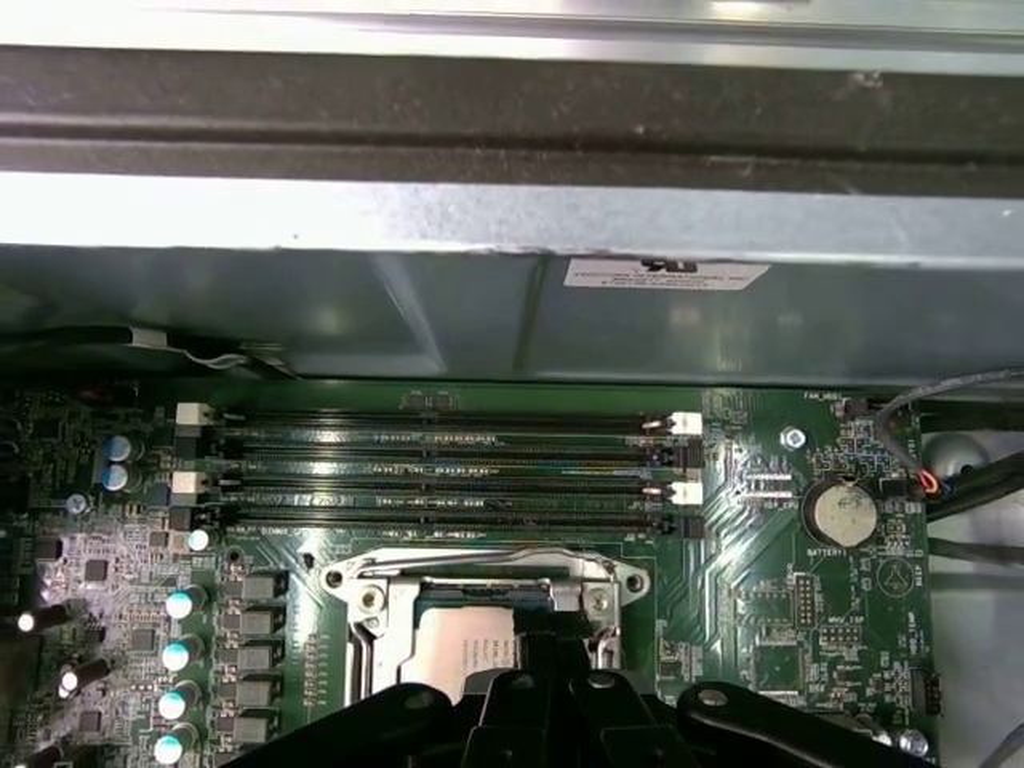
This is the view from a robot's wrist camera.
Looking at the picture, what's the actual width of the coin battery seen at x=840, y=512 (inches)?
0.9 inches.
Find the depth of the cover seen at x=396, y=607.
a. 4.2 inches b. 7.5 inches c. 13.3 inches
b.
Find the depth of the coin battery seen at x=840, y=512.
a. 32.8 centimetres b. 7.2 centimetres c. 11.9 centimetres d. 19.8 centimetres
d.
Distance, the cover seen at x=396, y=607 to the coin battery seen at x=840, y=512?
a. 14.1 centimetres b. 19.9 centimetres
a.
